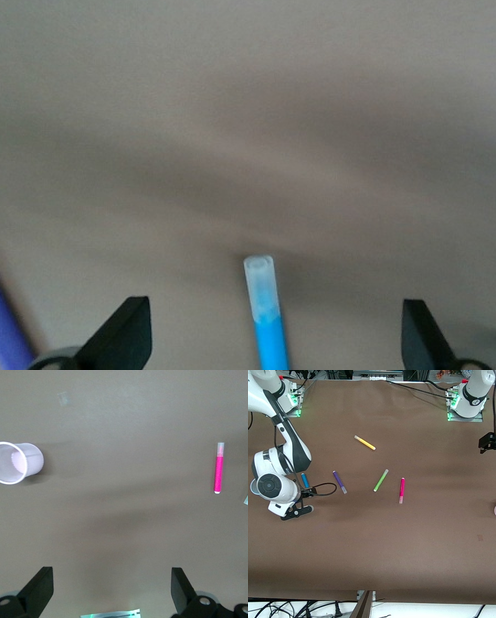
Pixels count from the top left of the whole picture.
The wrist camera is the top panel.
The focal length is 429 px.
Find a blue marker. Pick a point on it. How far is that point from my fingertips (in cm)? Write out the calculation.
Where the fingertips would meet: at (281, 309), depth: about 16.4 cm
Blue marker: at (269, 340), depth: about 24.1 cm
Forward = object depth - fingertip depth = 24.1 - 16.4 = 7.7 cm
Right of the fingertips: about -1.2 cm
Down from the fingertips: about 4.6 cm
Total distance = sqrt(forward^2 + right^2 + down^2) = sqrt(7.7^2 + (-1.2)^2 + 4.6^2) = 9.0 cm
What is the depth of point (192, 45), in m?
0.196
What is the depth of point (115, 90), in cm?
20.3
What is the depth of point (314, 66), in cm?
19.8
